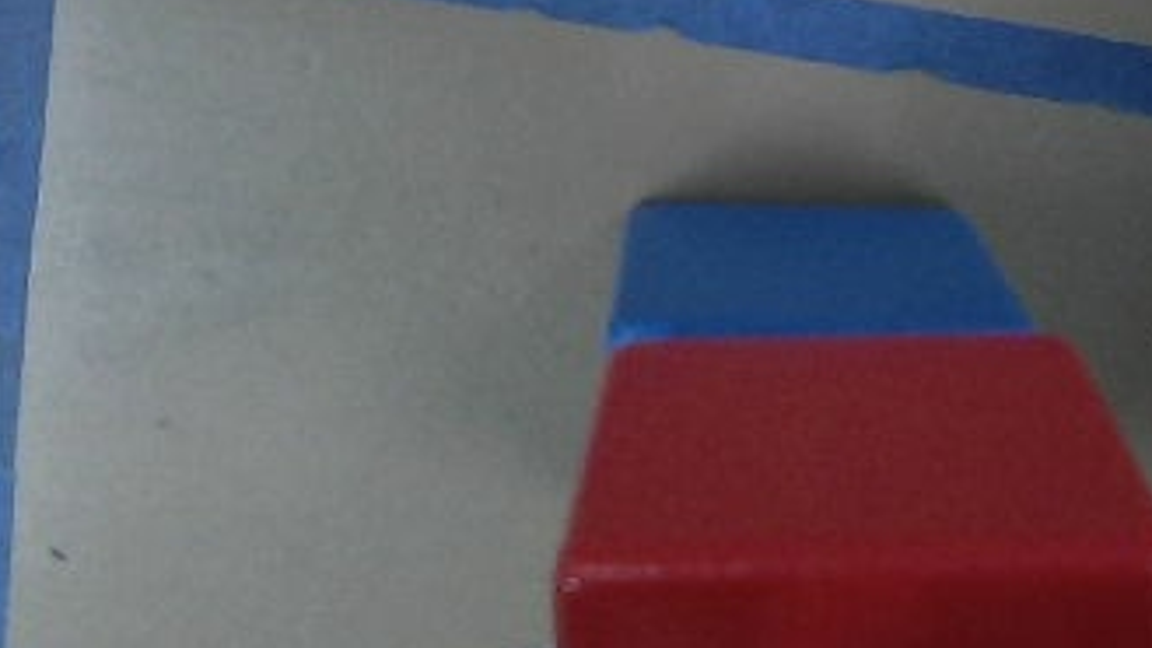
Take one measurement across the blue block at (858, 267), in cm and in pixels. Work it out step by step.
True size ≈ 4.8 cm
Endpoints: (622, 275), (993, 263)
Apparent size = √((993 - 622)² + (275 - 263)²) = 371 px
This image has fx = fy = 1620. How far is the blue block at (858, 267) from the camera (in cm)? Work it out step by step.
Depth = focal length · true size / apparent size = 1620 · 4.8 / 371 = 21.0 cm
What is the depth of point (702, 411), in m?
0.152
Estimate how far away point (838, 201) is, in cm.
23.0
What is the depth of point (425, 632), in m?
0.245
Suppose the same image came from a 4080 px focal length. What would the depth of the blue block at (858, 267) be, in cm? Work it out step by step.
Depth = focal length · true size / apparent size = 4080 · 4.8 / 371 = 52.8 cm
